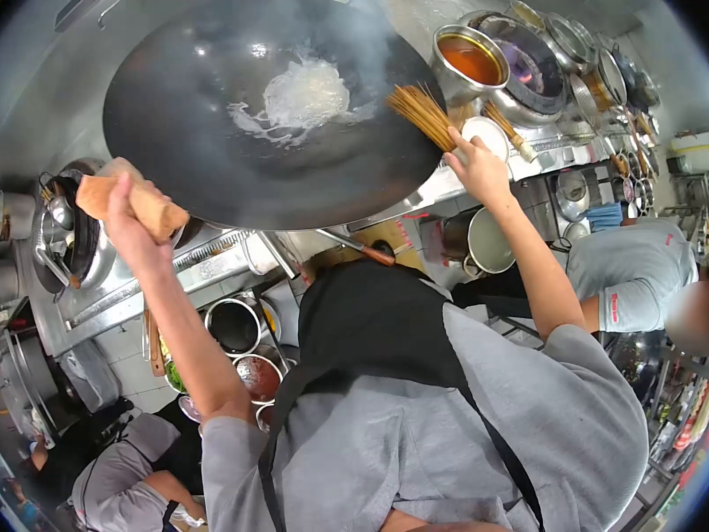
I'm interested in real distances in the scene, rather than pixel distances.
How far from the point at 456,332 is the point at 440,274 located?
135.3cm

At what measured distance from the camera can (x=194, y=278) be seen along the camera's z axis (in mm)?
728

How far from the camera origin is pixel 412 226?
1556mm

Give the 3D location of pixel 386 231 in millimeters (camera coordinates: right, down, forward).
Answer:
(179, -194, 1533)

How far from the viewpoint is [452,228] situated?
1070 millimetres

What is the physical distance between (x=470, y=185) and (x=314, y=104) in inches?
18.25

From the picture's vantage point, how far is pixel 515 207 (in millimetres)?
380

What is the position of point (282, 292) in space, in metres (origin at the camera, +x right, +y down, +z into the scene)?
(-0.350, 0.128, 1.298)

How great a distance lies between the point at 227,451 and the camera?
0.782ft

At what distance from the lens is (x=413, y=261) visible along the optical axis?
1.540 m

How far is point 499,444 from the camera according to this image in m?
0.135

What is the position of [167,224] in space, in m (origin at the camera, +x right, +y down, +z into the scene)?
(-0.202, -0.046, 0.243)

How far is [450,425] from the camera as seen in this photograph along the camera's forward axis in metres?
0.175

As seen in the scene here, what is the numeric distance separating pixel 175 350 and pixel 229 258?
1.647 ft

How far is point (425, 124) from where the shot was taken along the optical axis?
474 millimetres
